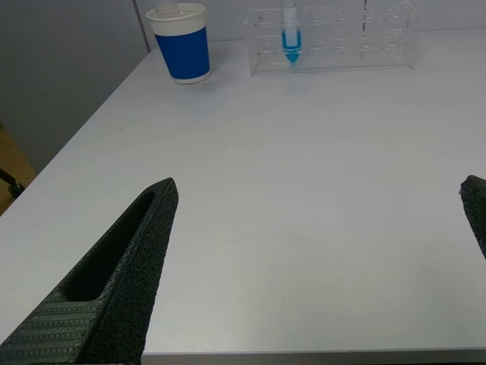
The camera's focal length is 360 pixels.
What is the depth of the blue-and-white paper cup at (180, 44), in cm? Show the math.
Actual size ≈ 6.4 cm
Endpoints: (160, 49), (206, 38)
Size in pixels = √((206 − 160)² + (49 − 38)²) = 47 px
Distance = focal length × actual size ÷ size in pixels = 360 × 6.4 ÷ 47 = 49.0 cm
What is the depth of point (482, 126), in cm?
39.5
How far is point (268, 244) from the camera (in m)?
0.282
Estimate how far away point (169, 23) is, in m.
0.459
